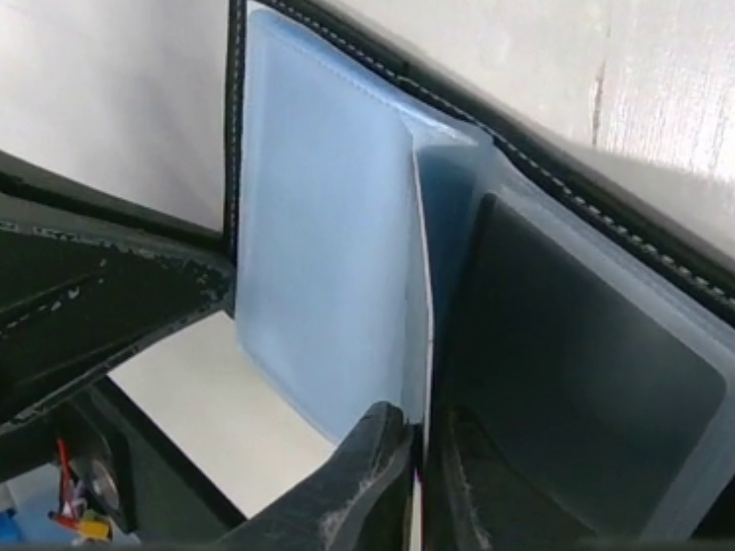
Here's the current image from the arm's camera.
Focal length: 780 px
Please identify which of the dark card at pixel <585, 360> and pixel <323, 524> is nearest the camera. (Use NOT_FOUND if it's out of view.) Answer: Pixel <323, 524>
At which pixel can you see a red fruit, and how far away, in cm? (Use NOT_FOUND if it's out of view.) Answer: NOT_FOUND
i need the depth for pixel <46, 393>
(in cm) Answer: About 21.3 cm
